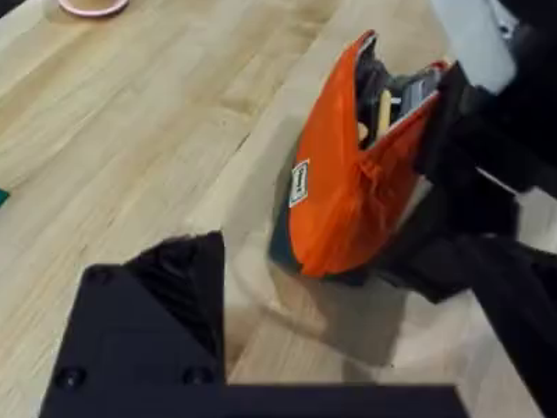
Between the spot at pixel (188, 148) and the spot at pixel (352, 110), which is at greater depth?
Of the spot at pixel (188, 148) and the spot at pixel (352, 110), the one sitting further away is the spot at pixel (188, 148).
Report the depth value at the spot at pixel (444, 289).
The spot at pixel (444, 289) has a depth from the camera of 12 inches.
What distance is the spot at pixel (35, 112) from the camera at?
Looking through the camera, the spot at pixel (35, 112) is about 18 inches away.
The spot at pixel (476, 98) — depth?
As far as I can tell, the spot at pixel (476, 98) is 10 inches from the camera.
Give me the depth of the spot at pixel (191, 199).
The spot at pixel (191, 199) has a depth from the camera of 17 inches.
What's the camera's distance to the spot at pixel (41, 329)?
In this image, the depth of the spot at pixel (41, 329) is roughly 13 inches.
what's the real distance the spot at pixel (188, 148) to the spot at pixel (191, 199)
The distance from the spot at pixel (188, 148) to the spot at pixel (191, 199) is 2 inches.
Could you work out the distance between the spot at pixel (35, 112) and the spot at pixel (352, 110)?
The distance of the spot at pixel (35, 112) from the spot at pixel (352, 110) is about 12 inches.
